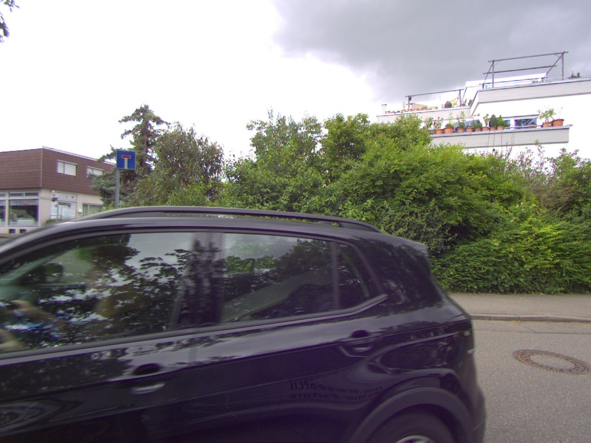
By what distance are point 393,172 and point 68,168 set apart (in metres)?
33.0

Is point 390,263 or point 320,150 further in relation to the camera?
point 320,150

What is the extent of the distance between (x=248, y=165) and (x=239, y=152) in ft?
7.01

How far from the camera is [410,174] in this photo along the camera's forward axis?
8.47 m

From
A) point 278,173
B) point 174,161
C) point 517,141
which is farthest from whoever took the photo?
point 517,141

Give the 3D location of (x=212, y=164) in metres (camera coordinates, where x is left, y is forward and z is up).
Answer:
(2.84, 12.51, 1.87)

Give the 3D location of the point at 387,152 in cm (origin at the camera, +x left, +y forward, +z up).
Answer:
(-221, 877, 160)

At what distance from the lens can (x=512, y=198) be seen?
9601mm

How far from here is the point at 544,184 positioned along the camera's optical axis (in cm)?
998

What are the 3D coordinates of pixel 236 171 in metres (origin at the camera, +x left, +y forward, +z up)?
(1.47, 9.12, 1.20)

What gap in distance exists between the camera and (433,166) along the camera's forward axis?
868 cm

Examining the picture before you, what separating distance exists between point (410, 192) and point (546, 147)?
1041cm

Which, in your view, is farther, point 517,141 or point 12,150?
point 12,150

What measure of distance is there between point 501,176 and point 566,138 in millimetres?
7928

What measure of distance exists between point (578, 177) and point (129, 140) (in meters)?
21.0

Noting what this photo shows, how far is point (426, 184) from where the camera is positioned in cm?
820

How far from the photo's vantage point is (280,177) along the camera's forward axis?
29.5 feet

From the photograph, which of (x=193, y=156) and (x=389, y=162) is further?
(x=193, y=156)

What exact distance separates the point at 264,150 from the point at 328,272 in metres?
7.76

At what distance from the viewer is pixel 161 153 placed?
42.2ft

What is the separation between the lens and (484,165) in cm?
947

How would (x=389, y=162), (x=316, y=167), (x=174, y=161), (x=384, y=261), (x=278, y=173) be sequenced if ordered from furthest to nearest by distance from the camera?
1. (x=174, y=161)
2. (x=316, y=167)
3. (x=278, y=173)
4. (x=389, y=162)
5. (x=384, y=261)

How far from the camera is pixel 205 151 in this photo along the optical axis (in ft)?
40.6
